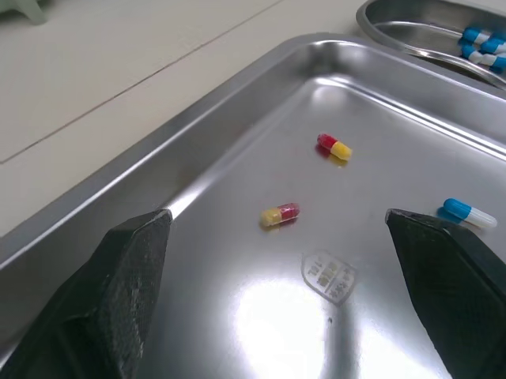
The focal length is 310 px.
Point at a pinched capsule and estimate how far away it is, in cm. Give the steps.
Location: (281, 213)
Edges: (261, 220), (299, 209)
Apparent size = √((299 − 261)² + (220 − 209)²) = 40 px
Physical size ≈ 1.8 cm
Distance = focal length × physical size / apparent size = 310 × 1.8 / 40 = 13.9 cm
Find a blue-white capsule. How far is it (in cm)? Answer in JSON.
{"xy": [462, 211], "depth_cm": 14.6}
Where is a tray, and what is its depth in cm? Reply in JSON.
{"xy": [239, 313], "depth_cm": 11.8}
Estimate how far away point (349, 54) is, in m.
0.209
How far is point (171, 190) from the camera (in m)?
0.143
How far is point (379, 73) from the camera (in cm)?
20.6
